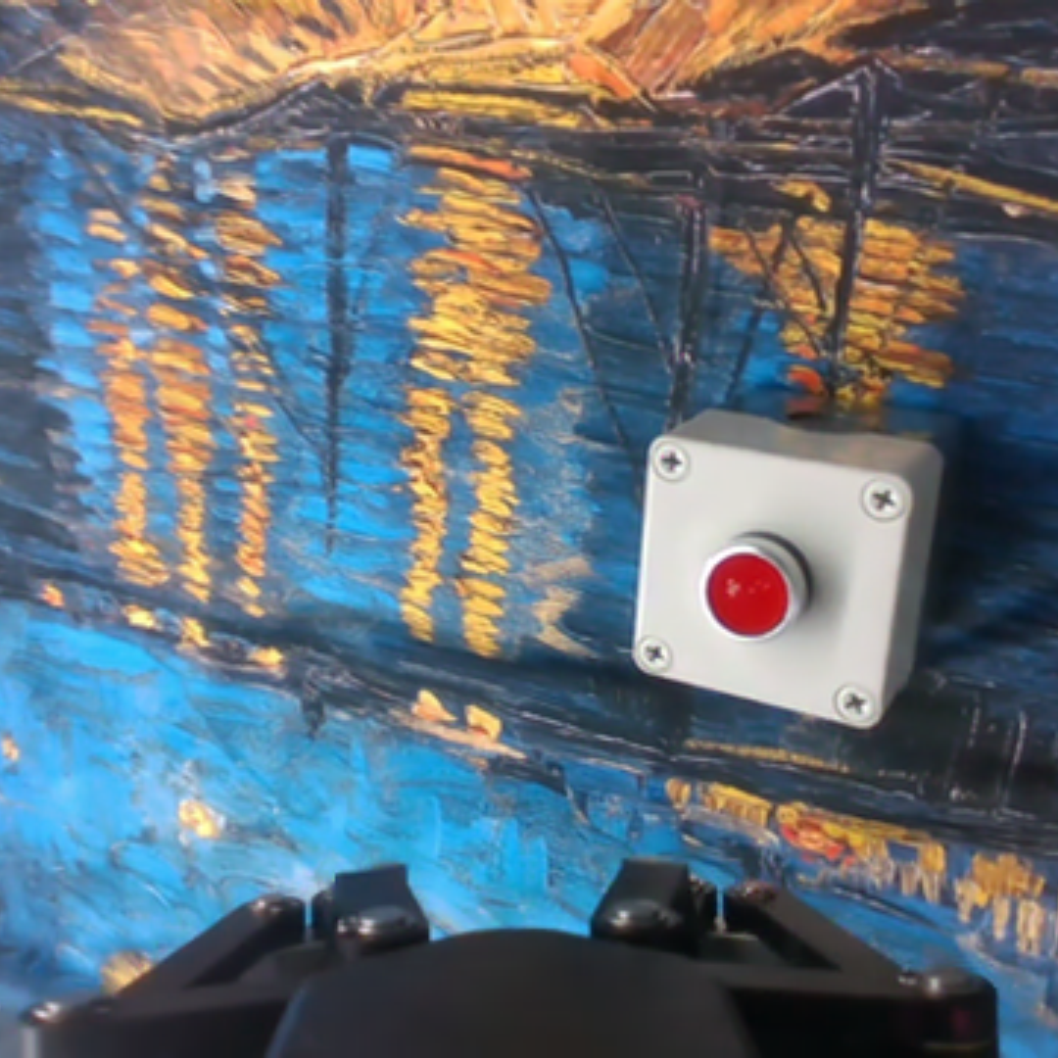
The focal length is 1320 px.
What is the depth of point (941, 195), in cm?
40.5
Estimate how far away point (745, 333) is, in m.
0.45
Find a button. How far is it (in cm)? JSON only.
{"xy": [753, 586], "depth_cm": 36.4}
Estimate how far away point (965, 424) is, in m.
0.42
